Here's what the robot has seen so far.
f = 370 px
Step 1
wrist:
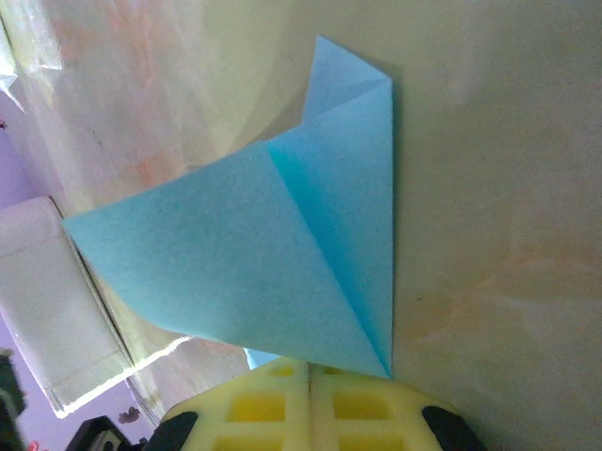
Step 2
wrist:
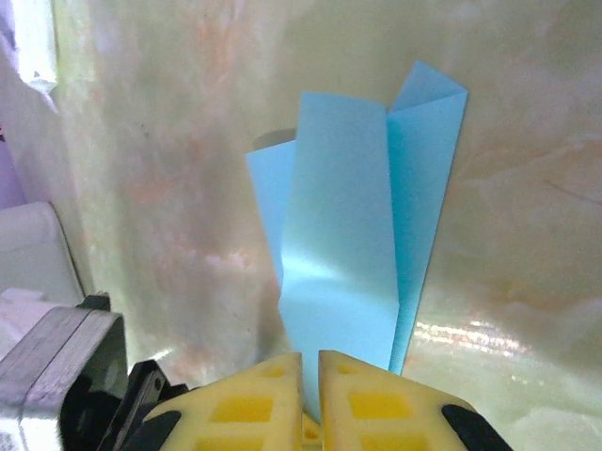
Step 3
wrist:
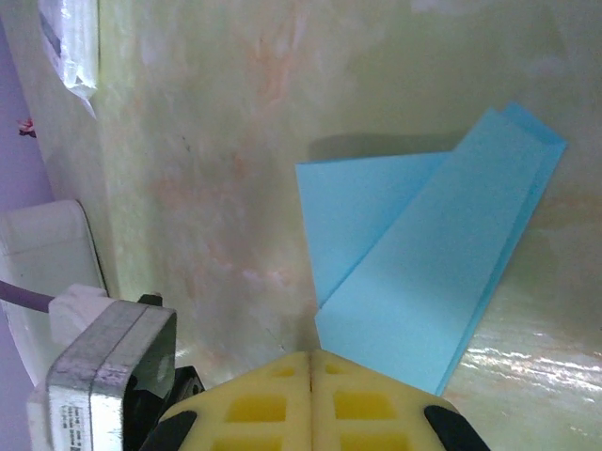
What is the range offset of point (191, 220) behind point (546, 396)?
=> Approx. 133 mm
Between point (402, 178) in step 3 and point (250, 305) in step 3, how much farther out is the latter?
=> Approx. 90 mm
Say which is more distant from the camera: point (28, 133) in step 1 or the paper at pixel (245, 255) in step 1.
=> Point (28, 133) in step 1
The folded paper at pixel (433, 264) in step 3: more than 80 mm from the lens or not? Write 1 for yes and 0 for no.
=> 1
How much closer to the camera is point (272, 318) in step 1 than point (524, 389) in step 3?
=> 27 mm
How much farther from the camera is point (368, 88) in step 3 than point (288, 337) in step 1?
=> 40 mm
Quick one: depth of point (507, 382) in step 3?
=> Approx. 104 mm
